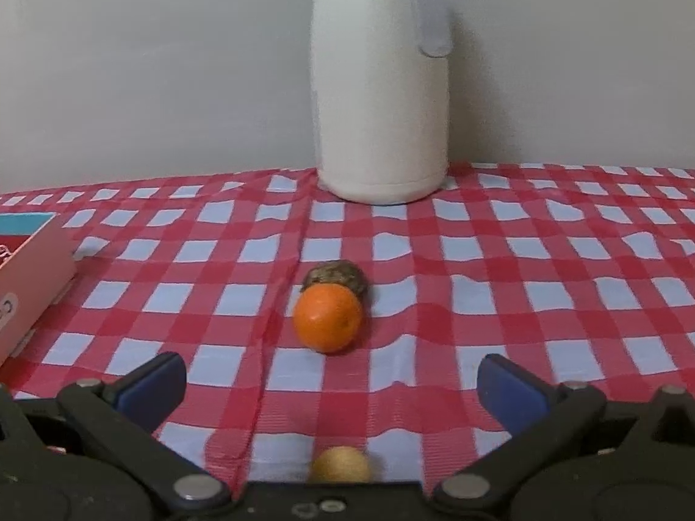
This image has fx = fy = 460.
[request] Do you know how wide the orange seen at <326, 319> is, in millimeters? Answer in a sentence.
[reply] A grasp on the orange seen at <326, 319> requires a jaw opening of about 38 mm.
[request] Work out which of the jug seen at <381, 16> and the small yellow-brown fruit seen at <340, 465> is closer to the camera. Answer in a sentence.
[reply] The jug seen at <381, 16> and the small yellow-brown fruit seen at <340, 465> differ in depth, and the closer of them is the small yellow-brown fruit.
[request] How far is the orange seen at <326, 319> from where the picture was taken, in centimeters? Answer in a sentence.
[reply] The orange seen at <326, 319> sits 24.4 cm from the camera.
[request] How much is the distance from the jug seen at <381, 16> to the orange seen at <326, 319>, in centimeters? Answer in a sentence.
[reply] The vector from the jug seen at <381, 16> to the orange seen at <326, 319> has a length of 24.2 cm.
